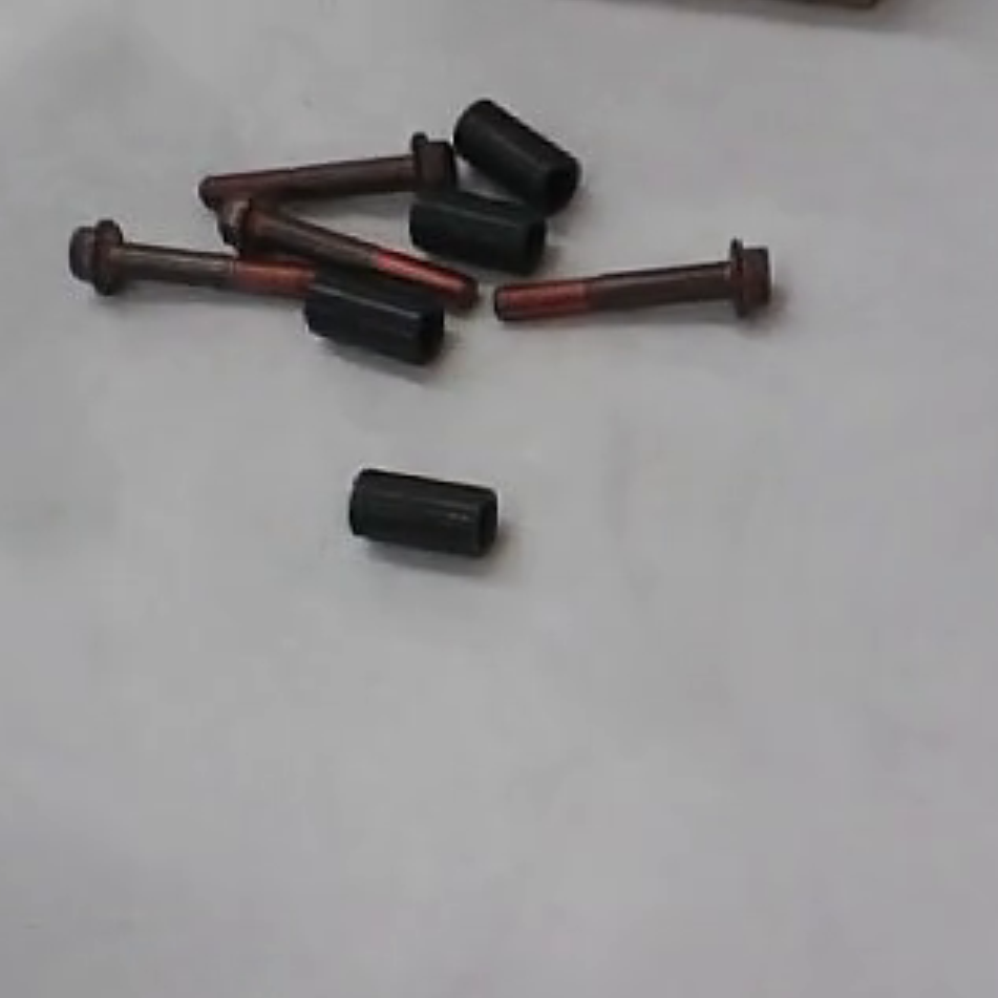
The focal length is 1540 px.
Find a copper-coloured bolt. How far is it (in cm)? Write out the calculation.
Location: (426, 168)
Opposite edges: (198, 184), (455, 158)
Size in the image = √((455 − 198)² + (184 − 158)²) = 258 px
Physical size ≈ 7.5 cm
Depth = focal length × physical size / size in the image = 1540 × 7.5 / 258 = 44.8 cm
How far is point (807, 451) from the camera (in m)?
0.39
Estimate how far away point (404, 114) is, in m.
0.45
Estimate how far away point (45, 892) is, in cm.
36.5
